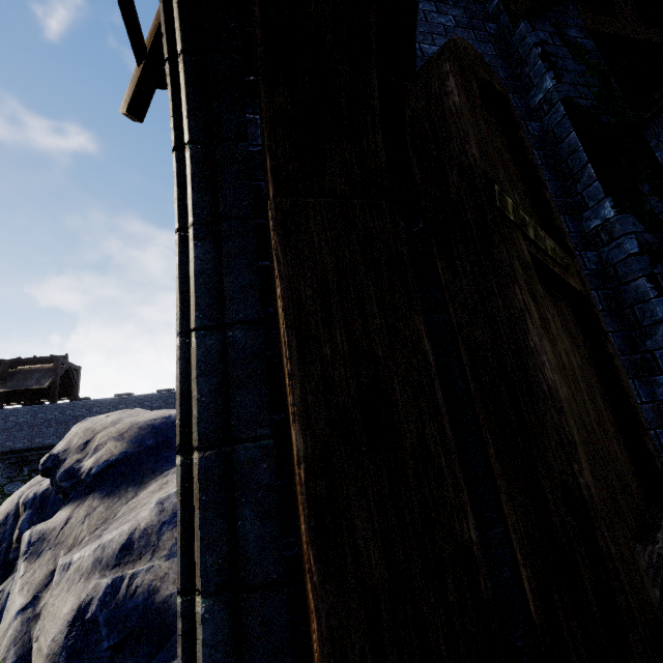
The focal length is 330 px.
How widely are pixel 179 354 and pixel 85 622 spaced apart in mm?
2233

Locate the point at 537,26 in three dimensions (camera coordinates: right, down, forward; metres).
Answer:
(2.12, -3.15, 3.42)

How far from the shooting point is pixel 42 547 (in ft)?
9.40

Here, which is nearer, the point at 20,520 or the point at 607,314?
the point at 607,314

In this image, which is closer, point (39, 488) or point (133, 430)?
point (133, 430)

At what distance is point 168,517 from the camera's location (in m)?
2.67

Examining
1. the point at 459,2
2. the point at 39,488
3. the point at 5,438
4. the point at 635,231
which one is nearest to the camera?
the point at 635,231

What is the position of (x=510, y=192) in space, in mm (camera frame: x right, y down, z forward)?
(855, -667, 1586)

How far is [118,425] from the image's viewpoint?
4055 millimetres

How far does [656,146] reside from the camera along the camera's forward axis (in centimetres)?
695

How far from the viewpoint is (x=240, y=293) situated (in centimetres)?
108

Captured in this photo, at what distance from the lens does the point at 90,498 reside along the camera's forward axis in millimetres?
3205

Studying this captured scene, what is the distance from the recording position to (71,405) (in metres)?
21.3

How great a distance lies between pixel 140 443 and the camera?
386cm

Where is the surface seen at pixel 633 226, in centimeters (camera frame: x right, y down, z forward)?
(245, -85, 269)

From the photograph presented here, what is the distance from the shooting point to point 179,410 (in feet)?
3.30

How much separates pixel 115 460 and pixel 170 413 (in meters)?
0.95

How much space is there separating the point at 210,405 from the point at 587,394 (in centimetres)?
143

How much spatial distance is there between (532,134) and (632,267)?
164cm

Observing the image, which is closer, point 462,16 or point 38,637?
point 38,637

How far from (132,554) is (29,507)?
3360 mm

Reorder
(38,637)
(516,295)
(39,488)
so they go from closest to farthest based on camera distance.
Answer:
(516,295) → (38,637) → (39,488)

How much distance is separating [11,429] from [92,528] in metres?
24.9
